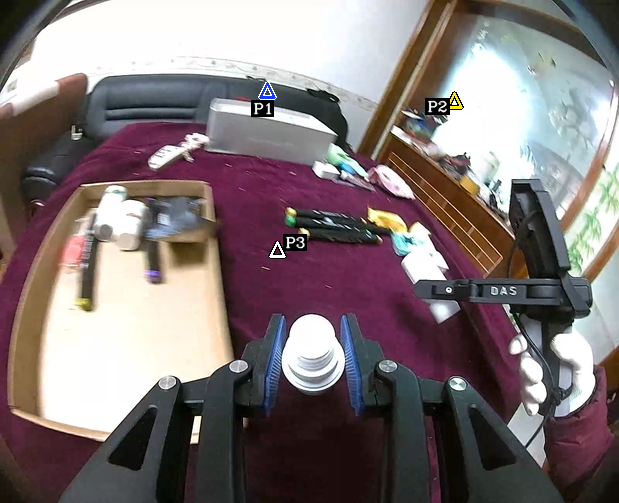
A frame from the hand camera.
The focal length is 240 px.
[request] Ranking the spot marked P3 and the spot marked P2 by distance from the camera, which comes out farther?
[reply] The spot marked P2
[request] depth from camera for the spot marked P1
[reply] 47.7 inches
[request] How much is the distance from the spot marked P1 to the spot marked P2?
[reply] 47.7 inches
